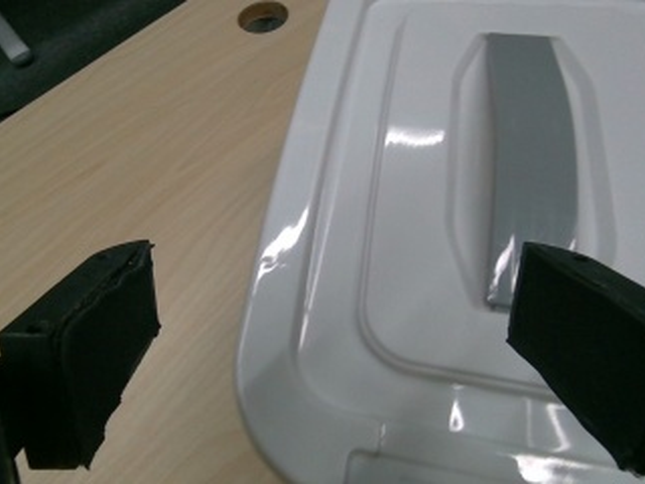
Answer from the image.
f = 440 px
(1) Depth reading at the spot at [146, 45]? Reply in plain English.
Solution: About 0.409 m.
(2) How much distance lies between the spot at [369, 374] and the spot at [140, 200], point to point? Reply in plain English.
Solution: It comes to 0.249 m.
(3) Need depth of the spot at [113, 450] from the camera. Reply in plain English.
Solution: It's roughly 0.240 m from the lens.
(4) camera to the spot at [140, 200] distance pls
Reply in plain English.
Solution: The depth is 0.322 m.
